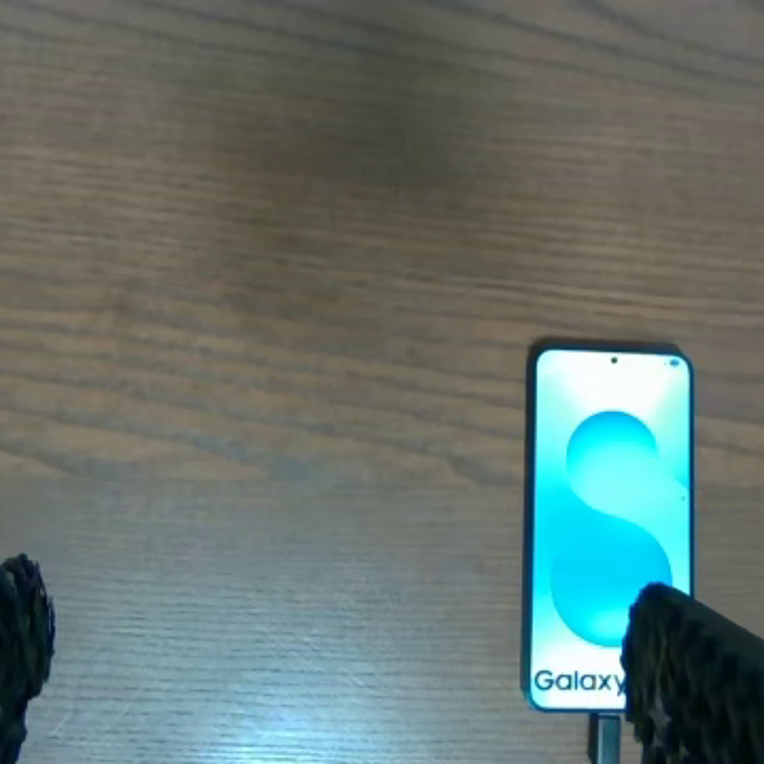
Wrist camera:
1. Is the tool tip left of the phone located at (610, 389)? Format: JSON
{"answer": true}
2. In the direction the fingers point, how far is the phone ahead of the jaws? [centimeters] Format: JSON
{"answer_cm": 20.3}
